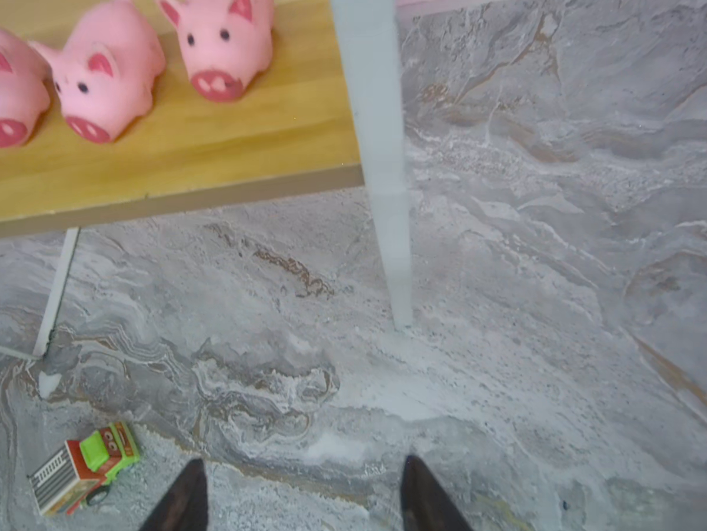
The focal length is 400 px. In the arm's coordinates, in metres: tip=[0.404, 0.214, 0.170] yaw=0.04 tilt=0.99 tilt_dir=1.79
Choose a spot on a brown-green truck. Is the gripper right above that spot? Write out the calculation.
Brown-green truck: at (84, 468)
Going straight down, the gripper lands at: (368, 486)
Error right in the picture ≈ -0.164 m
Error up in the picture ≈ 0.007 m
Picture right, in the arm's axes = (cos(yaw), sin(yaw)) = (cos(0.04), sin(0.04)) = (0.999, 0.040)
Picture up, in the arm's axes = (-sin(yaw), cos(yaw)) = (-0.040, 0.999)
Move = error right × picture right + error up × picture up = -0.164 × (0.999, 0.040) + 0.007 × (-0.040, 0.999) = (-0.164, 0.000) m
Target = tip + move = (0.404, 0.214) + (-0.164, 0.000) = (0.240, 0.214) m
Length of the move = √((-0.164)² + 0.000²) = 0.164 m
Lined up (within 0.02 m)? 0.164 ≥ 0.02, so no
